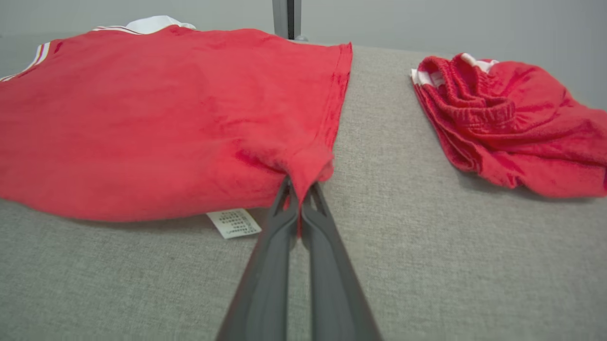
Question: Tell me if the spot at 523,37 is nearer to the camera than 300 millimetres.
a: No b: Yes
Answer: a

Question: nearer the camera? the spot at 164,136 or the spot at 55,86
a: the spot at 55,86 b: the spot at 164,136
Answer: b

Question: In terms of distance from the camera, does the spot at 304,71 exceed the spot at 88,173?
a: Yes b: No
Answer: a

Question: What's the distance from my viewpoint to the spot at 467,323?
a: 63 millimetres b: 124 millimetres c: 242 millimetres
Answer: b

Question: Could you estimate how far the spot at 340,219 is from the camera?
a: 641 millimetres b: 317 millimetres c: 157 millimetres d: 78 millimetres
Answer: c

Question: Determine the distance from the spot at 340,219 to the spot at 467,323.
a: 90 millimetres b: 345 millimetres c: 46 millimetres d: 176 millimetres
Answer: a

